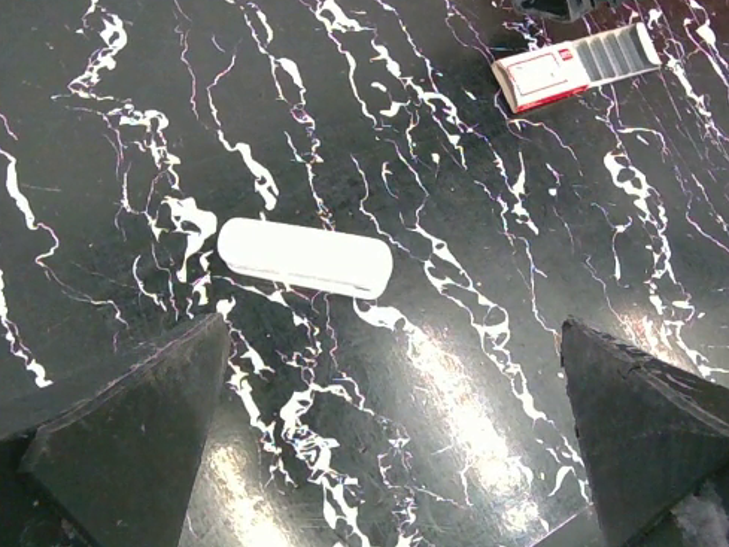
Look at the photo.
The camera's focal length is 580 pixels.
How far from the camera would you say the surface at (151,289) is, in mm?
379 millimetres

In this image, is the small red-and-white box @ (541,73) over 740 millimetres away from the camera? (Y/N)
N

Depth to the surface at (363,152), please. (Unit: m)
0.413 metres

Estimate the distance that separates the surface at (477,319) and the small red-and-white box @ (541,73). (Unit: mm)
192 millimetres

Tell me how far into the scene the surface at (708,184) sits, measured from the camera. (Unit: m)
0.437 metres

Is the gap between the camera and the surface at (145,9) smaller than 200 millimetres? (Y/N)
N

